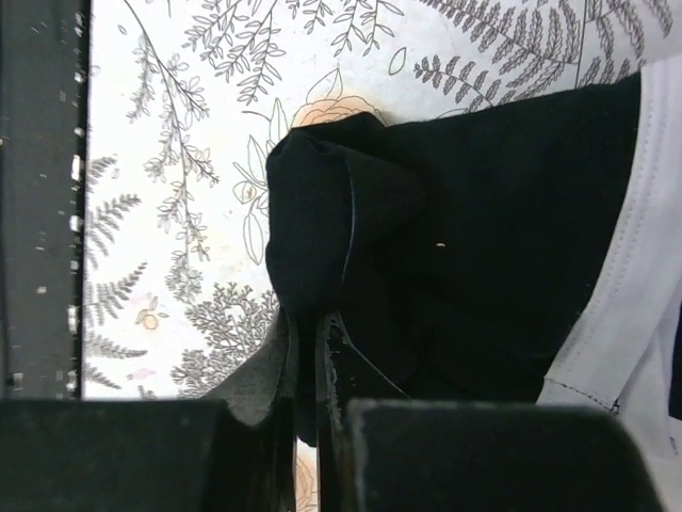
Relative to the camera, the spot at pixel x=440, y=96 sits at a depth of 0.16 metres.
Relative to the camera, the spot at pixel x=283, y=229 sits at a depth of 0.13 metres.
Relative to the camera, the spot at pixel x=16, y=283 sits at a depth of 0.22 metres.
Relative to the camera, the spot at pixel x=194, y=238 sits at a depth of 0.19 metres.
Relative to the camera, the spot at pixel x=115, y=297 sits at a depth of 0.21 metres.
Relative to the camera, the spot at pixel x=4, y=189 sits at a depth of 0.21 metres.
